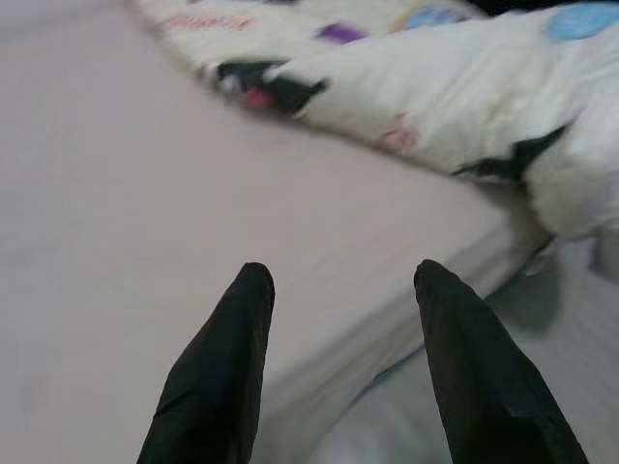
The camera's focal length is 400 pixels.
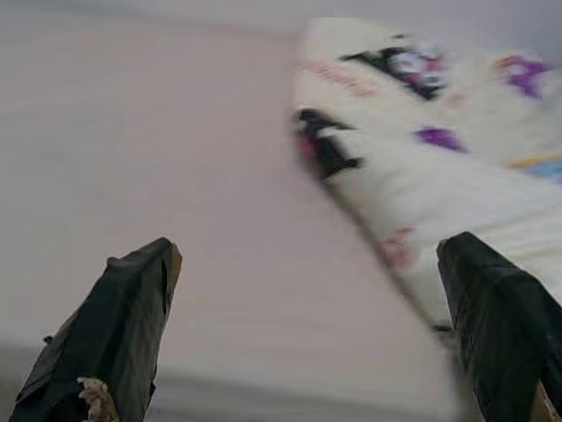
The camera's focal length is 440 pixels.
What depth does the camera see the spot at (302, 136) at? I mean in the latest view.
60.9 cm
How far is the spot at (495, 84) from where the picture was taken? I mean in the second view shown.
84.1 cm
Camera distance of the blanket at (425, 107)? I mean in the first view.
47.4 cm
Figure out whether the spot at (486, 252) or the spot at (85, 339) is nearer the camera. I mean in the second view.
The spot at (85, 339)
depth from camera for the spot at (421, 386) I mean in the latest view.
41.4 cm
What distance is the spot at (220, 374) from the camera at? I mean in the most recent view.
40.5 cm
